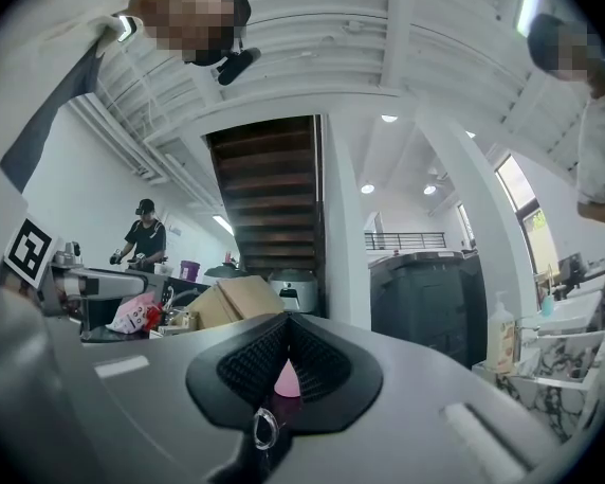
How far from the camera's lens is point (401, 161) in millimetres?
4223

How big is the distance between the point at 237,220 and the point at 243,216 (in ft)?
0.351

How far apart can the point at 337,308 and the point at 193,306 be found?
2.847 feet

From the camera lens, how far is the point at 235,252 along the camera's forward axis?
4008mm

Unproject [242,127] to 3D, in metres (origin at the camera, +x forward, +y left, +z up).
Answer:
(1.510, 0.666, 1.309)

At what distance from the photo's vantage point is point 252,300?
1.949 ft

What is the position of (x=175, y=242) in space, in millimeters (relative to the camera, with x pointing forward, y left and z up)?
(2270, 2180, -8)

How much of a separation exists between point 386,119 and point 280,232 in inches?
144.36

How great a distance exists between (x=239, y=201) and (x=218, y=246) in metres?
1.975

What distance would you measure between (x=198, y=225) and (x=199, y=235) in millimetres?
219

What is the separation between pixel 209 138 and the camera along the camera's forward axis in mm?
1445

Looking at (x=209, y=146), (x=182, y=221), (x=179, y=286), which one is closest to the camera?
(x=179, y=286)

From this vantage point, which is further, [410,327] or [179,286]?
[179,286]

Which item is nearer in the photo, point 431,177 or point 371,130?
point 371,130

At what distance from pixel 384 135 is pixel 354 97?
3537mm

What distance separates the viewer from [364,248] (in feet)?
2.503

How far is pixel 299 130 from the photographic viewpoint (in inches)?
56.20

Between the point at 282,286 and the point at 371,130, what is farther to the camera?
the point at 371,130

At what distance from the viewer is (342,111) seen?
116.5cm

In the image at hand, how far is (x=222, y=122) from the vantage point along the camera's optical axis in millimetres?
1212

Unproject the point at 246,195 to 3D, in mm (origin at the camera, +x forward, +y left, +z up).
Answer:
(1944, 715, 605)

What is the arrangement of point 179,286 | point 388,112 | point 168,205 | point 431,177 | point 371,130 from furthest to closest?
point 431,177
point 371,130
point 168,205
point 388,112
point 179,286

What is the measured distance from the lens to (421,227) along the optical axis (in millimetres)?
5507
